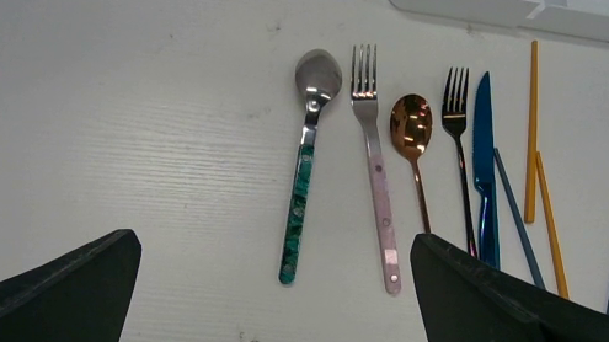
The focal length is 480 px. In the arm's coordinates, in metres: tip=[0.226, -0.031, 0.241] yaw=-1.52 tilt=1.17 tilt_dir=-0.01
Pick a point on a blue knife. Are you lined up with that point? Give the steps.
Blue knife: at (482, 123)
Spot straight below the gripper: (239, 293)
Offset right in the picture ≈ 0.215 m
Offset up in the picture ≈ 0.155 m
Picture right, in the arm's axes = (cos(yaw), sin(yaw)) = (cos(-1.52), sin(-1.52)) = (0.051, -0.999)
Picture up, in the arm's axes = (-sin(yaw), cos(yaw)) = (0.999, 0.051)
Move = offset right × picture right + offset up × picture up = 0.215 × (0.051, -0.999) + 0.155 × (0.999, 0.051) = (0.166, -0.207) m
Target = tip + move = (0.226, -0.031) + (0.166, -0.207) = (0.392, -0.238) m
Length of the move = √(0.166² + (-0.207)²) = 0.265 m
Lined up (within 0.02 m)? 0.265 ≥ 0.02, so no
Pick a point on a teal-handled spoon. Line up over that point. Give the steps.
Teal-handled spoon: at (318, 71)
Spot straight below the gripper: (239, 293)
Offset right in the picture ≈ 0.060 m
Offset up in the picture ≈ 0.187 m
Picture right, in the arm's axes = (cos(yaw), sin(yaw)) = (cos(-1.52), sin(-1.52)) = (0.051, -0.999)
Picture up, in the arm's axes = (-sin(yaw), cos(yaw)) = (0.999, 0.051)
Move = offset right × picture right + offset up × picture up = 0.060 × (0.051, -0.999) + 0.187 × (0.999, 0.051) = (0.190, -0.050) m
Target = tip + move = (0.226, -0.031) + (0.190, -0.050) = (0.416, -0.081) m
Length of the move = √(0.190² + (-0.050)²) = 0.196 m
Already lined up (within 0.02 m)? 0.196 ≥ 0.02, so no
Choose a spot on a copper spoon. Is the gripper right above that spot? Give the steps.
Copper spoon: at (411, 115)
Spot straight below the gripper: (239, 293)
Offset right in the picture ≈ 0.137 m
Offset up in the picture ≈ 0.148 m
Picture right, in the arm's axes = (cos(yaw), sin(yaw)) = (cos(-1.52), sin(-1.52)) = (0.051, -0.999)
Picture up, in the arm's axes = (-sin(yaw), cos(yaw)) = (0.999, 0.051)
Move = offset right × picture right + offset up × picture up = 0.137 × (0.051, -0.999) + 0.148 × (0.999, 0.051) = (0.155, -0.129) m
Target = tip + move = (0.226, -0.031) + (0.155, -0.129) = (0.381, -0.160) m
Length of the move = √(0.155² + (-0.129)²) = 0.202 m
Lined up (within 0.02 m)? 0.202 ≥ 0.02, so no
